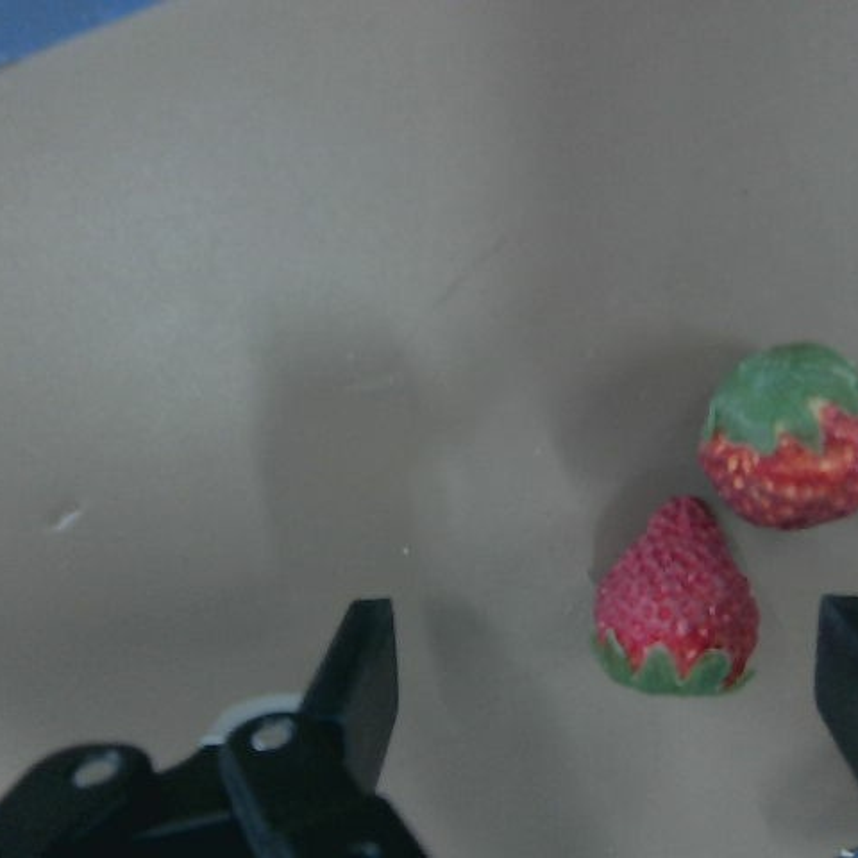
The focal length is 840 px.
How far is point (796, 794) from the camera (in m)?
0.199
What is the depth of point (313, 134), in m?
0.131
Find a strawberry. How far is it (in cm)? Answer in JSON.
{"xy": [796, 437], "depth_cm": 13.5}
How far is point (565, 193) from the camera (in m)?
0.141
